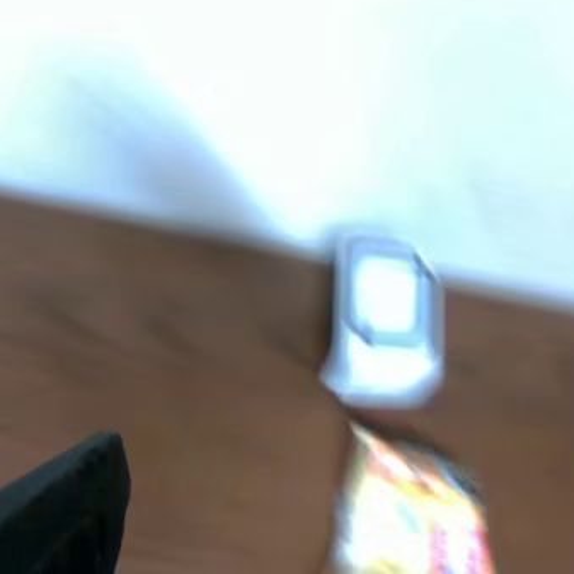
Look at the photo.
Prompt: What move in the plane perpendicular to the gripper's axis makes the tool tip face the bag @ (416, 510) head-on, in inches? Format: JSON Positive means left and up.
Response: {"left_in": -2, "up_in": -12}

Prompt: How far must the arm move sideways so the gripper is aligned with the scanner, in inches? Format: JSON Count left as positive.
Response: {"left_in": -1}

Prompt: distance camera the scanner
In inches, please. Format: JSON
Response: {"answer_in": 19}

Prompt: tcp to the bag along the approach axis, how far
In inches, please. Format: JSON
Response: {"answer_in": 9}

